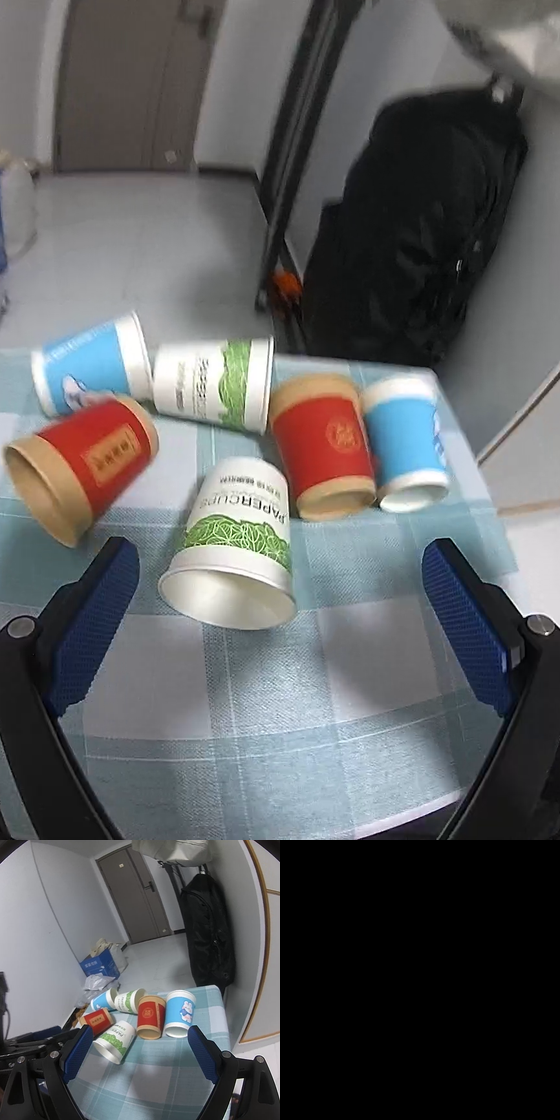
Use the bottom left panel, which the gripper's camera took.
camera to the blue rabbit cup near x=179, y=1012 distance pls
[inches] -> Approximately 9.3 in
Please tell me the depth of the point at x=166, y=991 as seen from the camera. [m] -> Approximately 1.060 m
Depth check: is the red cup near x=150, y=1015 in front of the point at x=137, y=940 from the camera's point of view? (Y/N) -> Y
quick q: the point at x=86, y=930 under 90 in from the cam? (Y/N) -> Y
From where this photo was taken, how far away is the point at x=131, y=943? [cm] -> Approximately 260.3 cm
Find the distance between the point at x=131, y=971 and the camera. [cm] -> Approximately 157.5 cm
